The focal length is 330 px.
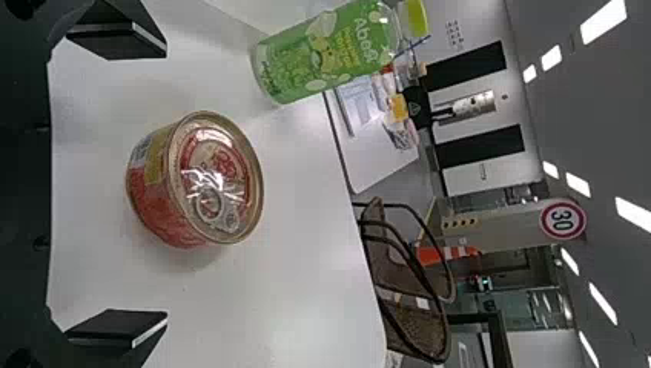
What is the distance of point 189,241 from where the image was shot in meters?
0.18

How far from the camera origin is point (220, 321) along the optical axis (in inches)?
7.97

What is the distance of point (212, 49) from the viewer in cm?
25.6

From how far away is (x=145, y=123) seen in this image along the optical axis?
186 mm

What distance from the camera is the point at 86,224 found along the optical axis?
0.480ft

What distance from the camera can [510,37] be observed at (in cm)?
696.9

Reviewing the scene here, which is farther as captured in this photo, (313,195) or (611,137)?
(611,137)

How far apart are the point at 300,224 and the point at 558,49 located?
19.402 ft

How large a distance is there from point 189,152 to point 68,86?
5.9 centimetres

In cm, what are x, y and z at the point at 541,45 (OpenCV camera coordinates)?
(344.2, -224.7, 538.4)

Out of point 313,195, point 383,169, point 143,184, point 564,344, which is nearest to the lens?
point 143,184

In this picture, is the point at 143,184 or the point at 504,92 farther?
the point at 504,92

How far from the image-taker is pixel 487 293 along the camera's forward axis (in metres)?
6.88

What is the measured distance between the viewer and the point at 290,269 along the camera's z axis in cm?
28.7

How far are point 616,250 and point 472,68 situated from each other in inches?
182.01

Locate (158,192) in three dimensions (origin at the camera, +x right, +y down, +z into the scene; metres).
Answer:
(-0.082, 0.005, 0.160)

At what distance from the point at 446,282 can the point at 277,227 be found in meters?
1.54

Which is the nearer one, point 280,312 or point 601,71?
point 280,312

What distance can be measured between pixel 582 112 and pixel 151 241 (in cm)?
549.3

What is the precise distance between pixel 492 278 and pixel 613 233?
3012 mm

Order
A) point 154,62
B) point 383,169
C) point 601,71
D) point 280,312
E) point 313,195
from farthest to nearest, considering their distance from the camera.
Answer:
point 601,71, point 383,169, point 313,195, point 280,312, point 154,62

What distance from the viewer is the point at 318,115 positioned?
1.387 ft

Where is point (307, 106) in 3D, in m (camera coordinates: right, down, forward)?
(-0.026, -0.091, 0.398)
